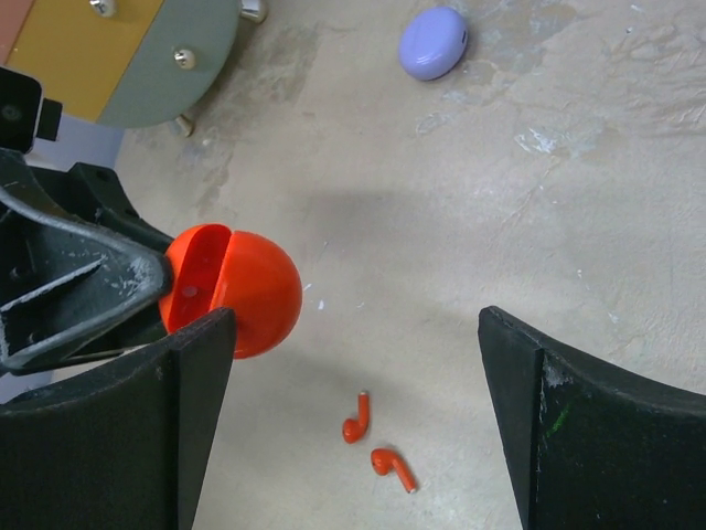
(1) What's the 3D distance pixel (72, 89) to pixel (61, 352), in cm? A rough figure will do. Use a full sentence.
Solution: The distance of pixel (72, 89) from pixel (61, 352) is about 34 cm.
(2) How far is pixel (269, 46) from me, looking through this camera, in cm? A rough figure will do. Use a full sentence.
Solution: The camera's distance to pixel (269, 46) comes out to 45 cm.
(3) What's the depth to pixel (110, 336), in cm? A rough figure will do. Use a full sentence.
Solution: Pixel (110, 336) has a depth from the camera of 20 cm.
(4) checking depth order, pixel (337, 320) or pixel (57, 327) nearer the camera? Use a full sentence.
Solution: Between pixel (337, 320) and pixel (57, 327), the lens is nearest to pixel (57, 327).
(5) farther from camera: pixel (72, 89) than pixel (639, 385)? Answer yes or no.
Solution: yes
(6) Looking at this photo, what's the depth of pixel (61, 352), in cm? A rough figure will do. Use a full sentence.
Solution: The camera is separated from pixel (61, 352) by 17 cm.
